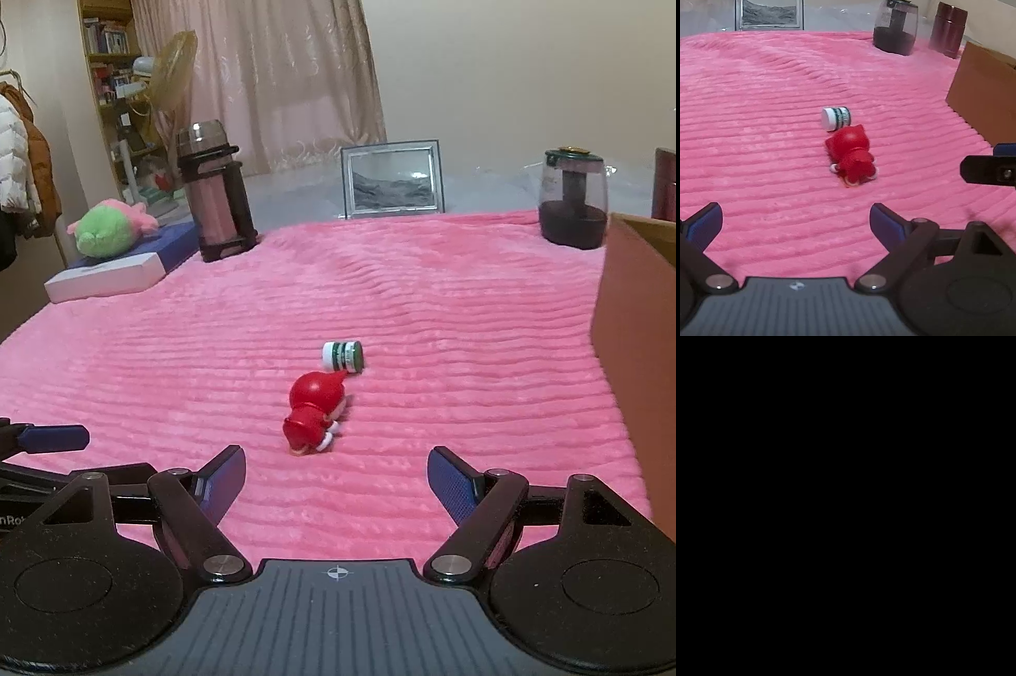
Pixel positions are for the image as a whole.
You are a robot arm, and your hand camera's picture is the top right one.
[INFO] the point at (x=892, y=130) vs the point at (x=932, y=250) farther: the point at (x=892, y=130)
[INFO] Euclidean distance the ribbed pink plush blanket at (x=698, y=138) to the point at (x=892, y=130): 26.1 centimetres
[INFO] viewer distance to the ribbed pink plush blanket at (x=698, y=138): 28.3 centimetres
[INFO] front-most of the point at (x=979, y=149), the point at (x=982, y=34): the point at (x=979, y=149)
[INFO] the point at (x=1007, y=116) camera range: 34.7 centimetres
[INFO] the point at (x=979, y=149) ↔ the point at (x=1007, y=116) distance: 6.9 centimetres
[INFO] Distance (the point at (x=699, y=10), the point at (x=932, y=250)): 121.8 centimetres
